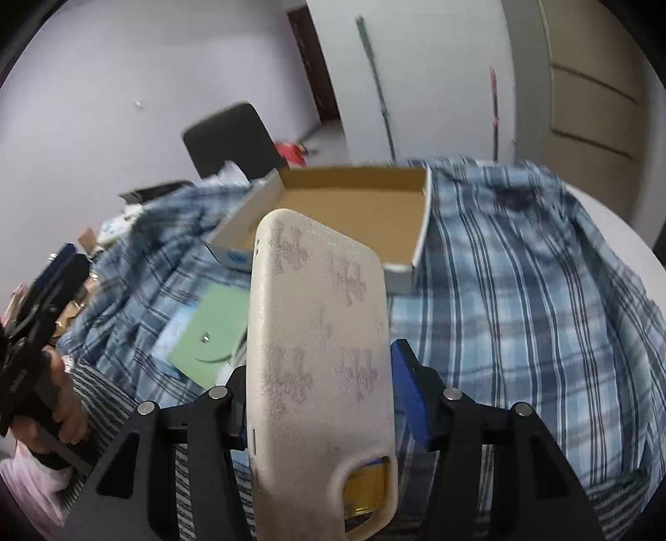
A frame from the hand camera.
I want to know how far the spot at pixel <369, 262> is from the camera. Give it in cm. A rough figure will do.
Approx. 12 centimeters.
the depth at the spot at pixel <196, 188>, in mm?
Approx. 393 millimeters.
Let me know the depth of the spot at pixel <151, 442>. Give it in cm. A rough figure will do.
Approx. 5 centimeters.
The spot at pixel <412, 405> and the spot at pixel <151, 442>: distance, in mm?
Approx. 85 millimeters.
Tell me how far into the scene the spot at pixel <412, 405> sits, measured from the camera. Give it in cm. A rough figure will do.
Approx. 8 centimeters.
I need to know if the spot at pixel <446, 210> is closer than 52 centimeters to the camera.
Yes.
